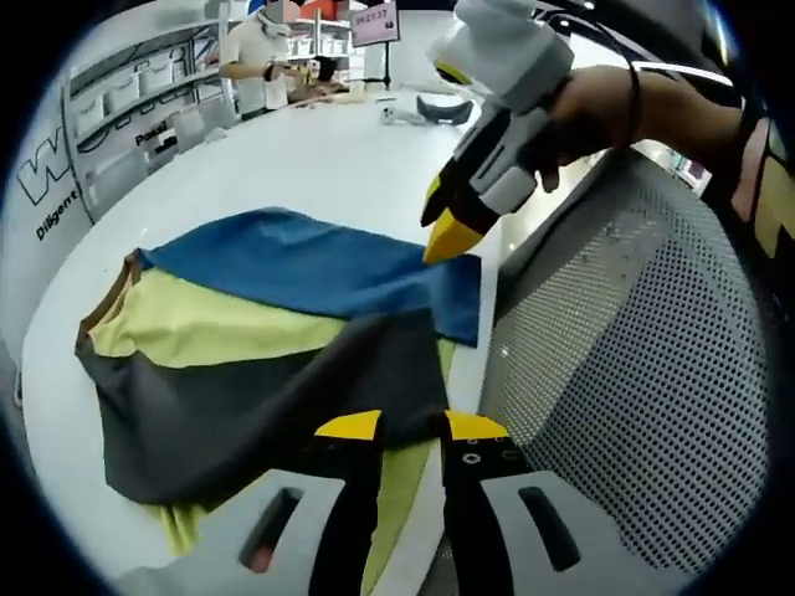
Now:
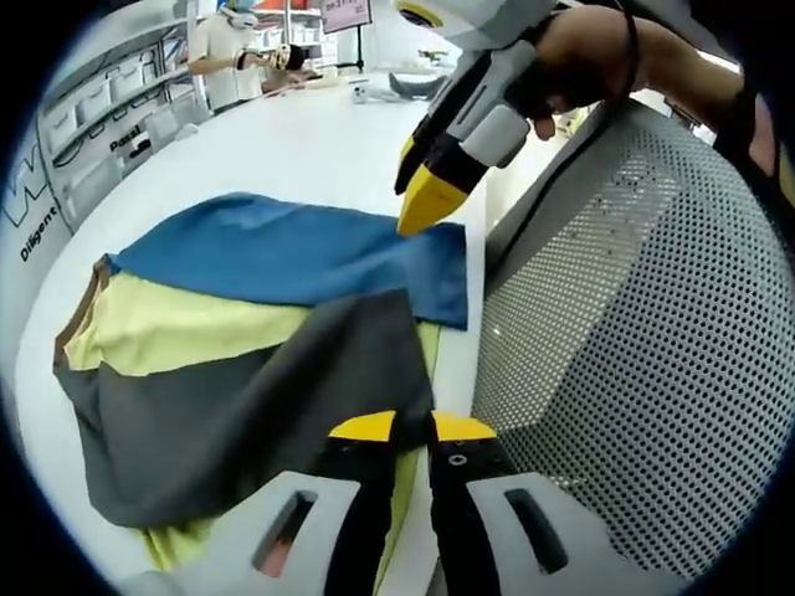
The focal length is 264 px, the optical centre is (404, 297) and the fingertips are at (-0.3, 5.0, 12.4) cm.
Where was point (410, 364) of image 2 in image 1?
[430, 374]
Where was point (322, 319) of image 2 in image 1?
[356, 331]
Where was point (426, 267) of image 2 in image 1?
[447, 290]
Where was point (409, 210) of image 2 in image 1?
[434, 245]
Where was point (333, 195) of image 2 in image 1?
[364, 217]
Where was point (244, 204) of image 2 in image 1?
[281, 219]
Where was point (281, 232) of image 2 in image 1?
[317, 249]
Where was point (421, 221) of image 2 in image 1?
[444, 254]
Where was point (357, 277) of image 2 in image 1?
[387, 295]
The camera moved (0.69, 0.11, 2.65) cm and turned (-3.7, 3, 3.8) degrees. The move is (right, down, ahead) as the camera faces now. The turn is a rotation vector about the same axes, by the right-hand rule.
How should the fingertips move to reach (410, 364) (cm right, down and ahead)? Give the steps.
In image 1: (430, 374)
Lens distortion: too large to triangulate
Estimated depth ≈ 13.8 cm
Right of the camera = (x − centre x) × depth ÷ focal length = (410 − 404) × 13.8 ÷ 264 = 0.3 cm
Down from the camera = (y − centre y) × depth ÷ focal length = (364 − 297) × 13.8 ÷ 264 = 3.5 cm
Offset = (right, down, depth) − fingertips = (0.3, 3.5, 13.8) − (-0.3, 5.0, 12.4) = (0.6, -1.5, 1.4) cm
Would closing now pinch that exact spot? maybe
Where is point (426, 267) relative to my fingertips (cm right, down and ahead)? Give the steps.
In image 1: (447, 290)
Lens distortion: small
Corrected for the turn = (447, 290) rotated by (3.7, -3, -3.8) degrees = (432, 271)
Shift in x = 432 − 426 = 6 px, too small to triangulate
Estimated depth ≈ 17.7 cm
Right of the camera = (x − centre x) × depth ÷ focal length = (426 − 404) × 17.7 ÷ 264 = 1.5 cm
Down from the camera = (y − centre y) × depth ÷ focal length = (267 − 297) × 17.7 ÷ 264 = -2.0 cm
Offset = (right, down, depth) − fingertips = (1.5, -2.0, 17.7) − (-0.3, 5.0, 12.4) = (1.8, -7.0, 5.3) cm
Would closing now pinch that exact spot? no
